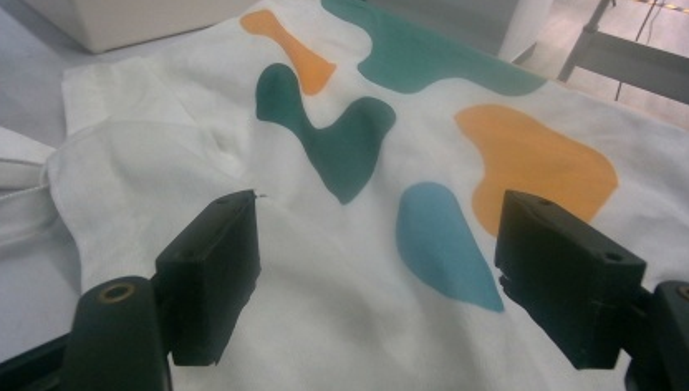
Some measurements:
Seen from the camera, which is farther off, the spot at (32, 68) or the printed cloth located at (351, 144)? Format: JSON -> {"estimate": "spot at (32, 68)"}
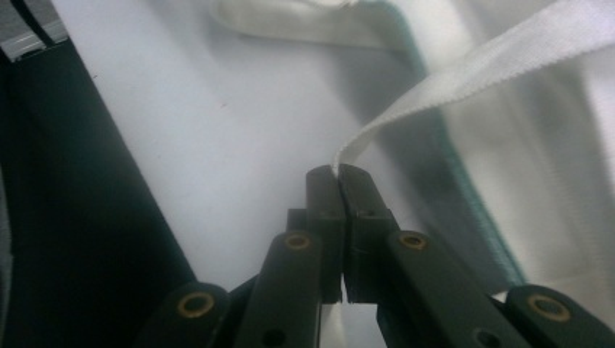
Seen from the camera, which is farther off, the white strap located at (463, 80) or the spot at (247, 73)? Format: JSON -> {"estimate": "spot at (247, 73)"}
